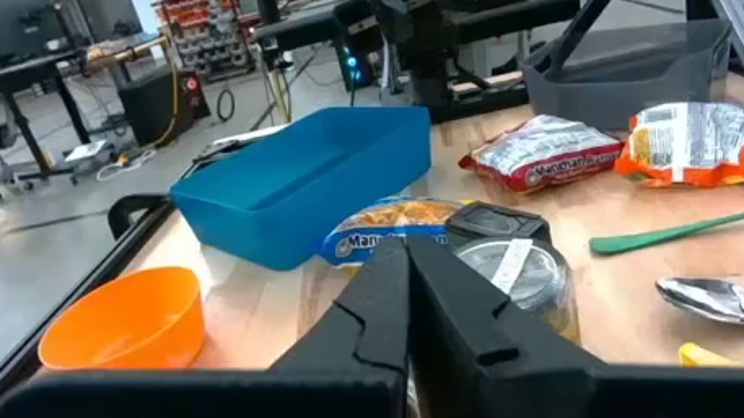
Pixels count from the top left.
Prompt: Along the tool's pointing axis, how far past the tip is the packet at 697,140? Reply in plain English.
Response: Around 317 millimetres forward.

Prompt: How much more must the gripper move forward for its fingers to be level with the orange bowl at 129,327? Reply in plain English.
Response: Around 268 millimetres to go.

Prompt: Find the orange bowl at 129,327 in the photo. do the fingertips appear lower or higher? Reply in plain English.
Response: The fingertips are higher in the photo.

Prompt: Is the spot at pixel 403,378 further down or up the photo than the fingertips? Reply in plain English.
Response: The spot at pixel 403,378 is further down in the photo.

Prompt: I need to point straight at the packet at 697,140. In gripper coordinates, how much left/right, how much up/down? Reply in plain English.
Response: Move the gripper 273 millimetres right and 73 millimetres down.

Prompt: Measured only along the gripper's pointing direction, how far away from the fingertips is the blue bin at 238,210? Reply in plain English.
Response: The blue bin is 328 millimetres ahead.

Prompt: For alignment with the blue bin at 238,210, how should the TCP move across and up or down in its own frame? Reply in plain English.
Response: Move 113 millimetres left and 142 millimetres down.

